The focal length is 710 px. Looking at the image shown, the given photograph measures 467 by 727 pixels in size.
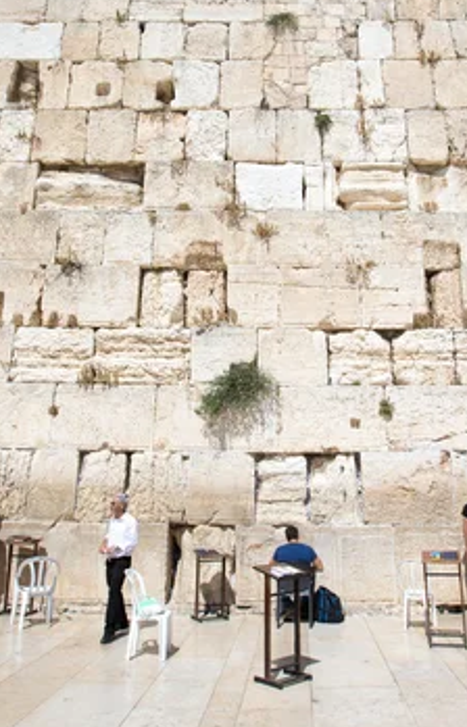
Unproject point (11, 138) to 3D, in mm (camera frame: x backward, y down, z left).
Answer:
(-8898, -2837, 2785)

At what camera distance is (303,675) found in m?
4.66

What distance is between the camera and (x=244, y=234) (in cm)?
828

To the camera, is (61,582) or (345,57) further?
(345,57)

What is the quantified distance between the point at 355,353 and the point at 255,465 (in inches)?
66.6

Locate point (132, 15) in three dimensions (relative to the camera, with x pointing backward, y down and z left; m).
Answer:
(-9.31, -4.66, 1.35)

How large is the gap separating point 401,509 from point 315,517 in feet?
2.94

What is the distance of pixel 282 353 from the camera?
310 inches

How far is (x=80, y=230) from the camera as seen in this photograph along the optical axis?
841 centimetres

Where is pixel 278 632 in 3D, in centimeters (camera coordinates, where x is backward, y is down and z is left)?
(-592, 220, -38)

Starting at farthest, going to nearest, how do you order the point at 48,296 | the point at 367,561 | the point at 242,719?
the point at 48,296 → the point at 367,561 → the point at 242,719

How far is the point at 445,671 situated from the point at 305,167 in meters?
5.87

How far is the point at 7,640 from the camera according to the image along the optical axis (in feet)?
19.1

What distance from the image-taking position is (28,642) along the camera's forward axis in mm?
5776

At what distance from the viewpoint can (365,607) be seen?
6.88m

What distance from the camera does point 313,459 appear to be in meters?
7.67

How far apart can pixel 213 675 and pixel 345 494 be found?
3068 millimetres

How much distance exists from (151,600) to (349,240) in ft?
15.5

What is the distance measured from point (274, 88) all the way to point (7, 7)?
3.83m

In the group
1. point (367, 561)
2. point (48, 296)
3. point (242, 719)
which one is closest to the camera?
point (242, 719)

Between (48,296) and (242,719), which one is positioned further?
(48,296)

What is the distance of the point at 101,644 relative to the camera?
223 inches

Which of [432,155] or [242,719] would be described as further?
[432,155]
